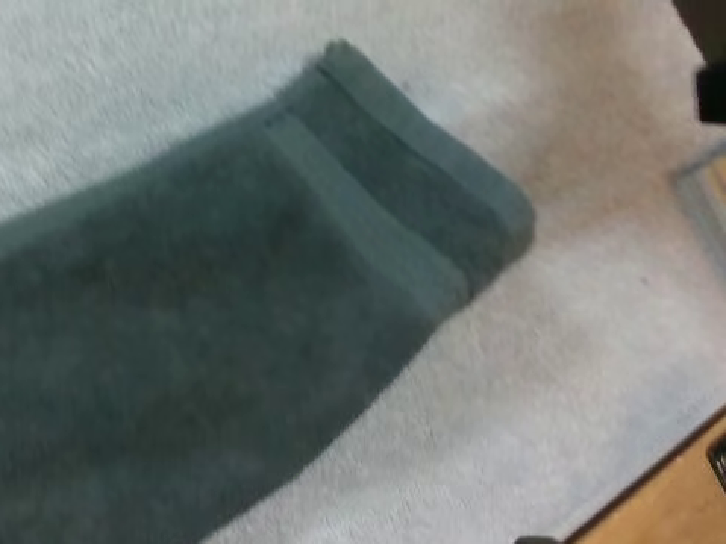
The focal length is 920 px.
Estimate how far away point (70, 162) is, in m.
0.36
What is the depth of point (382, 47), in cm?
45.5
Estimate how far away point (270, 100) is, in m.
0.41
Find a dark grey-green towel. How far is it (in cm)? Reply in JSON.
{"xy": [87, 382], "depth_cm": 34.0}
